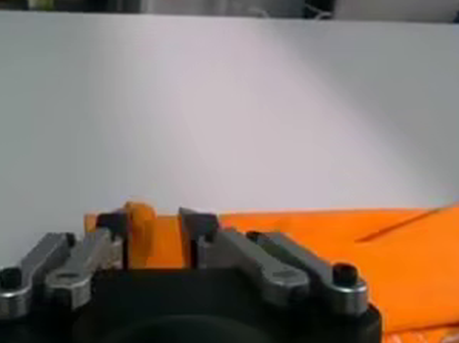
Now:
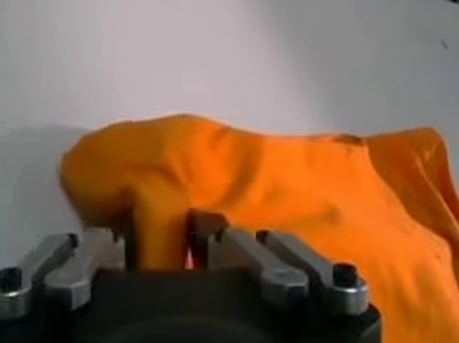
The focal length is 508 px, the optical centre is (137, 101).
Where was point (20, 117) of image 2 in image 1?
[129, 175]
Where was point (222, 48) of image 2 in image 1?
[288, 107]
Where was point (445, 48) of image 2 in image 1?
out of view
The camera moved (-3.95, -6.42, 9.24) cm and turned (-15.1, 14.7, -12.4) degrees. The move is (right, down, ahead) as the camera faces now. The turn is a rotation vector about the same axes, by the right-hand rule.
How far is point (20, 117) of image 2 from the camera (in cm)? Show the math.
Match in image 1: (129, 175)
Lens distortion: small
Without the rotation = (129, 175) rotated by (15.1, -14.7, 12.4) degrees = (-6, 23)
Shift in y = 23 - 117 = -94 px
Pixels from centre = 23 - 101 = -78 px
Depth = (focal length * move down - pixels from centre * move ahead) / shift = (508 * (-6.42) - (-78) * 9.24) / (-94) = (-3261.36 - (-720.72)) / (-94) = -2540.64 / (-94) = 27.0 cm
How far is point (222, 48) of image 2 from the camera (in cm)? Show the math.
Match in image 1: (288, 107)
Lens distortion: small
Without the rotation = (288, 107) rotated by (15.1, -14.7, 12.4) degrees = (165, -8)
Shift in x = 165 - 222 = -57 px
Pixels from centre = 165 - 137 = 28 px
Depth = (focal length * move right - pixels from centre * move ahead) / shift = (508 * (-3.95) - 28 * 9.24) / (-57) = (-2006.6 - 258.72) / (-57) = -2265.32 / (-57) = 39.7 cm
